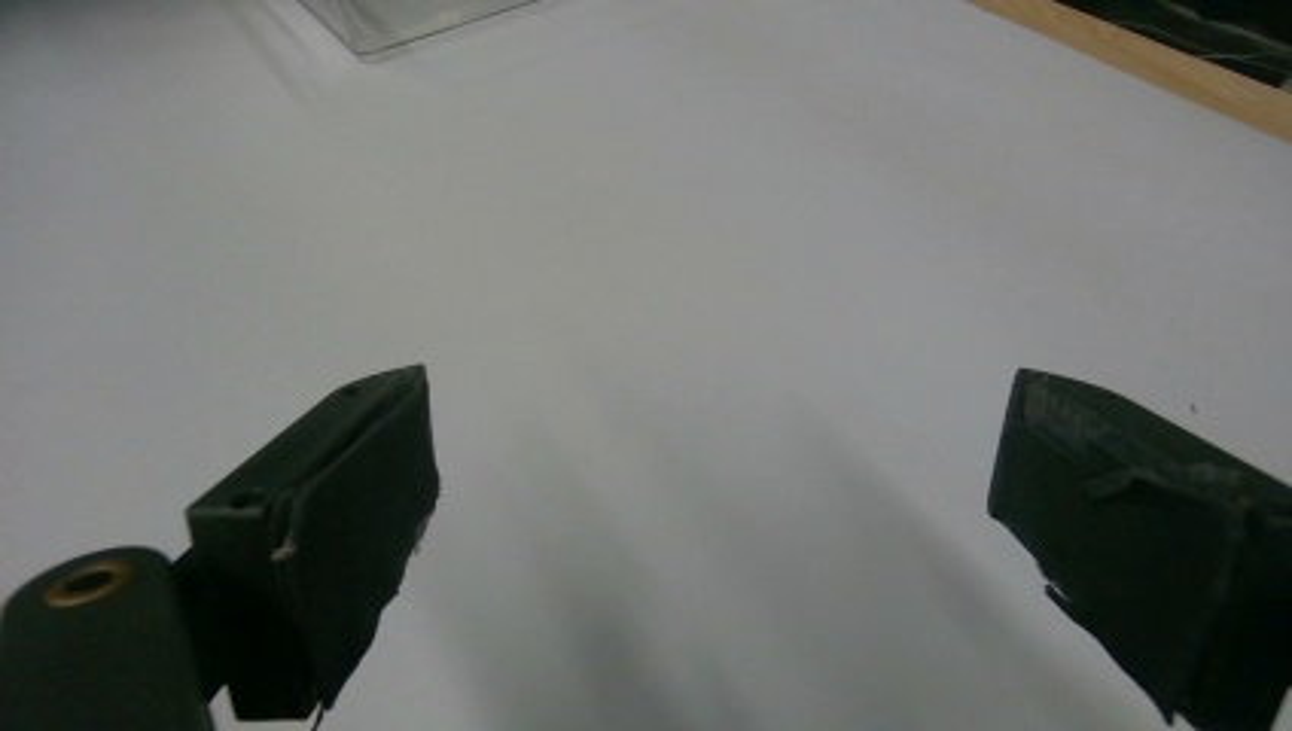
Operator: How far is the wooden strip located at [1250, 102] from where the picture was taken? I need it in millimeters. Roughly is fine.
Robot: approximately 340 mm
